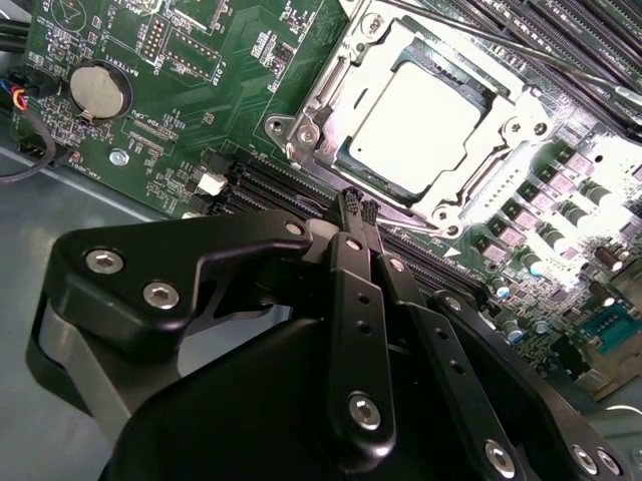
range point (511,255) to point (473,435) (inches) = 5.8
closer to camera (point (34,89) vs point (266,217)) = point (266,217)
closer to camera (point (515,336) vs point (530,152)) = point (530,152)
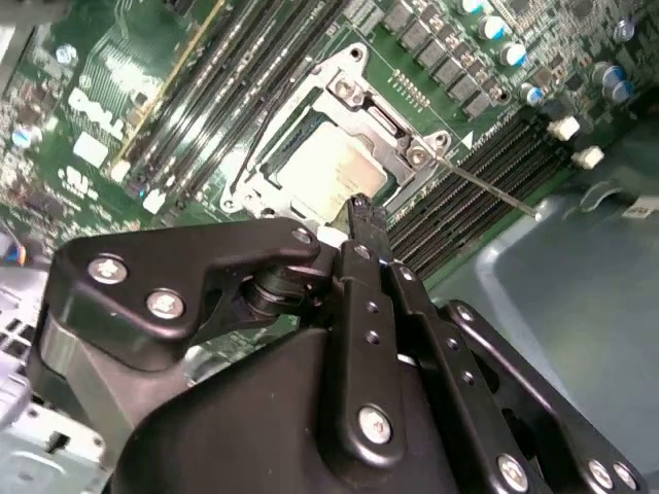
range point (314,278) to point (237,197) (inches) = 4.1
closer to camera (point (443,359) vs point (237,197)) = point (443,359)
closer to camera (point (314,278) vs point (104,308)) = point (104,308)
